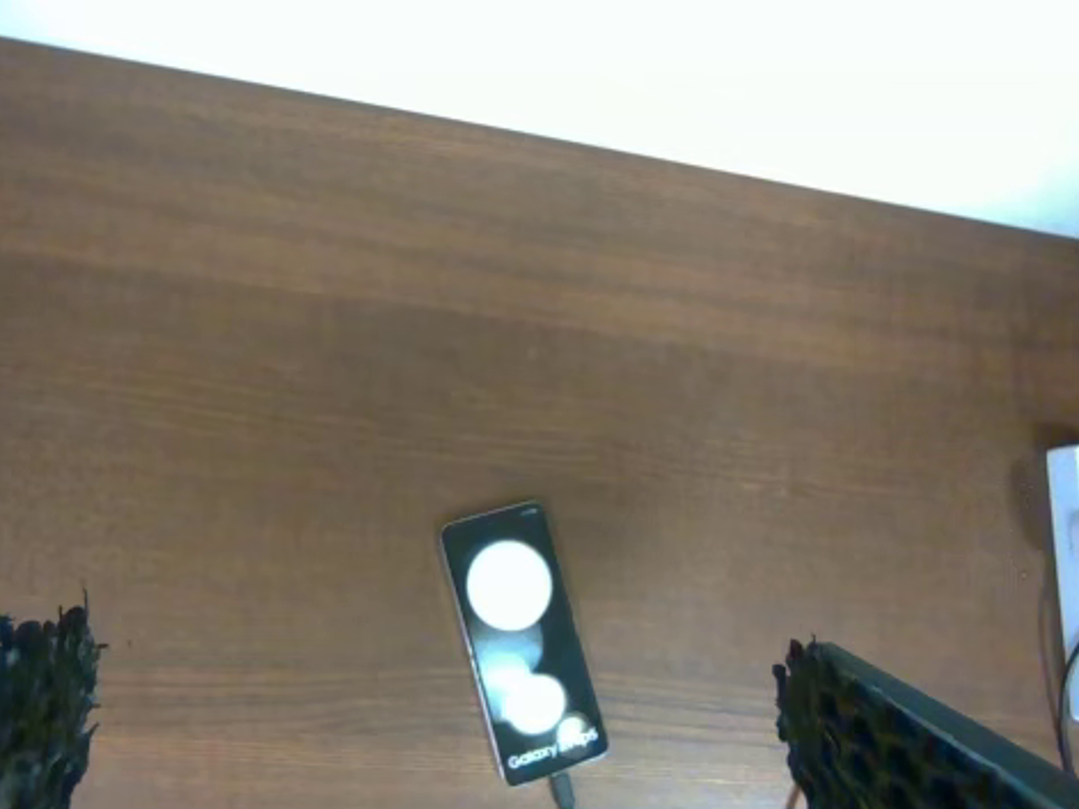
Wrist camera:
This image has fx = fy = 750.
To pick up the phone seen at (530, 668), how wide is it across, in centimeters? 7.1 centimeters
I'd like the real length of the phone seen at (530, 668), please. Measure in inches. 6.5 inches
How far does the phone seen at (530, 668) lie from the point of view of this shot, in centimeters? 46.8 centimeters
